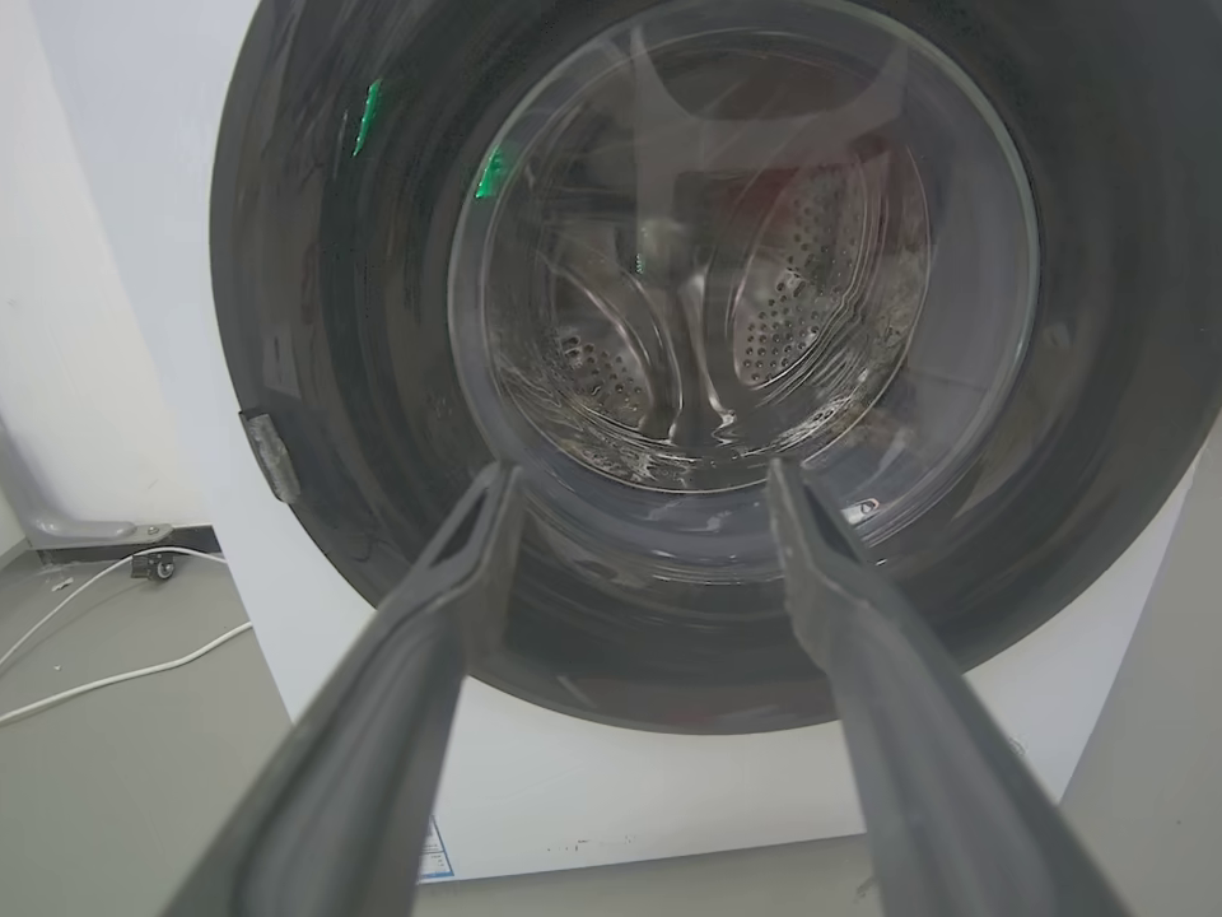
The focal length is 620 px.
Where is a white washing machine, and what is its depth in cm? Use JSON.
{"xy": [383, 186], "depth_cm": 27.4}
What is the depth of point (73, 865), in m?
0.559
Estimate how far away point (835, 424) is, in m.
0.421
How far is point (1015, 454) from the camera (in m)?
0.353
